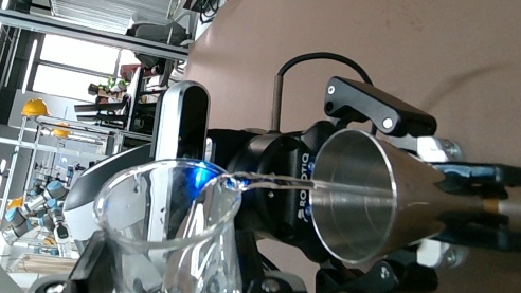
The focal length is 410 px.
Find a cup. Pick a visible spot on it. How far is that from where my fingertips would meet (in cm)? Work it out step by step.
Where the fingertips would meet: at (174, 248), depth ~ 16.4 cm
Cup: at (169, 230), depth ~ 16.9 cm
Ahead = object depth - fingertip depth = 16.9 - 16.4 = 0.5 cm
Right of the fingertips ~ -0.2 cm
Down from the fingertips ~ -0.6 cm
Total distance = sqrt(ahead**2 + right**2 + down**2) = sqrt(0.5**2 + (-0.2)**2 + (-0.6)**2) = 0.8 cm
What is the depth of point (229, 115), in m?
0.830
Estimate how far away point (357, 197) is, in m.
0.189
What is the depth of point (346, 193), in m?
0.194
